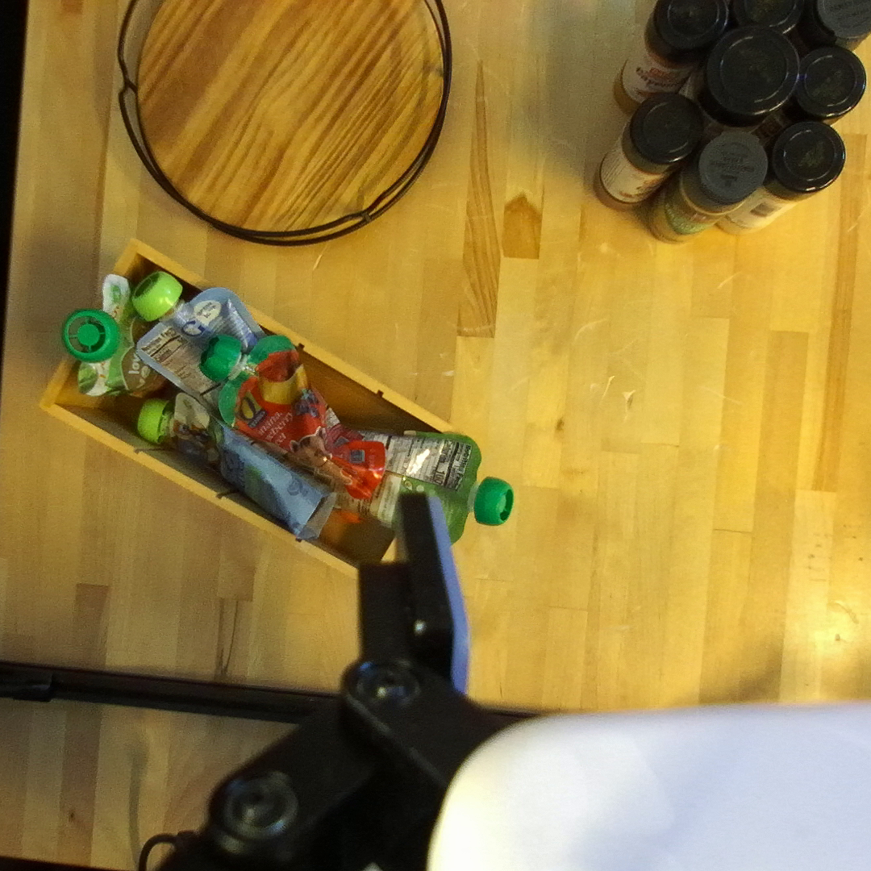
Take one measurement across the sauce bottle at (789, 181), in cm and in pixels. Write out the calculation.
Real size ≈ 8.2 cm
Edge pixels: (759, 227), (828, 125)
Apparent size = sqrt((828 - 759)^2 + (227 - 125)^2) = 123 px
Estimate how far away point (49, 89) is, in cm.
66.9
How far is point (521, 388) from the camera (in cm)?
64.0
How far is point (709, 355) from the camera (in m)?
0.626
